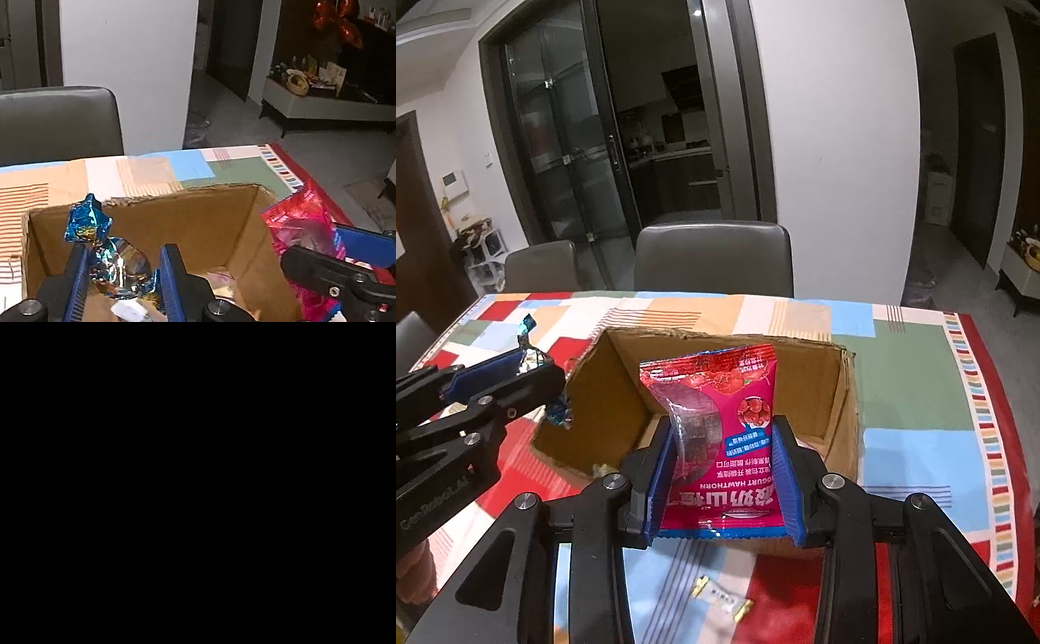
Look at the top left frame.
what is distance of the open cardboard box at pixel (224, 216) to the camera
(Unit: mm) Maybe 307 mm.
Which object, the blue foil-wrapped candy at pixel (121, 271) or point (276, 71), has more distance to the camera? Point (276, 71).
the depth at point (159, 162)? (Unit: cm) 56.6 cm or so.
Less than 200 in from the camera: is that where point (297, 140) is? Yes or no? yes
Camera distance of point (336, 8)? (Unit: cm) About 227.1 cm.
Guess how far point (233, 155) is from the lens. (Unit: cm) Approximately 63.1 cm.
